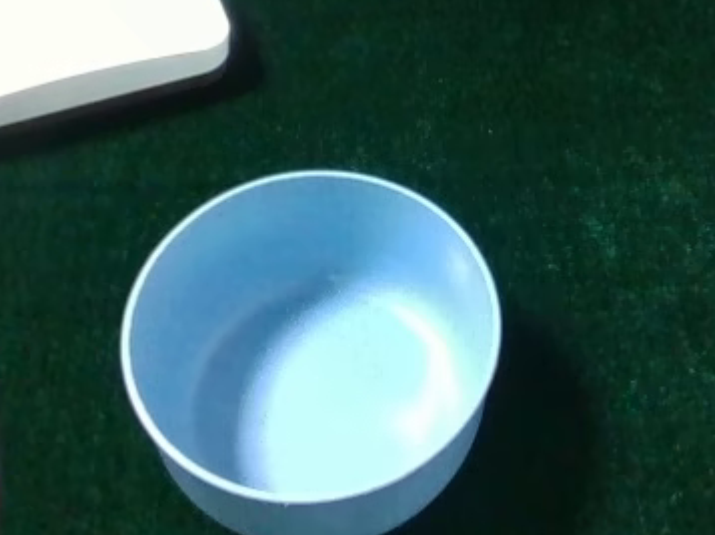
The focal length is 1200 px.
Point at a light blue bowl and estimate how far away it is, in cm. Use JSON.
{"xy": [309, 329], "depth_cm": 42.7}
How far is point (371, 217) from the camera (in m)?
0.413
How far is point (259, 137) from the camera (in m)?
0.491
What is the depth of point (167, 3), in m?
0.501
